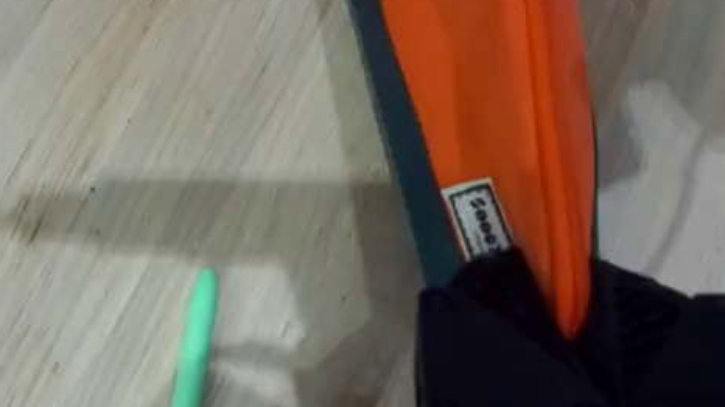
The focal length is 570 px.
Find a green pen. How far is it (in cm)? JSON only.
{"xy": [193, 359], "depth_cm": 21.5}
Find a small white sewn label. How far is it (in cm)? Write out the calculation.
Position in the image: (470, 196)
Endpoints: (455, 226), (501, 209)
Size in the image = √((501 − 455)² + (226 − 209)²) = 49 px
Real size ≈ 1.6 cm
Depth = focal length × real size / size in the image = 570 × 1.6 / 49 = 18.6 cm
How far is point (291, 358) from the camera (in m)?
0.23
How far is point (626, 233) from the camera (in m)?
0.27
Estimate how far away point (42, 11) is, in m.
0.21
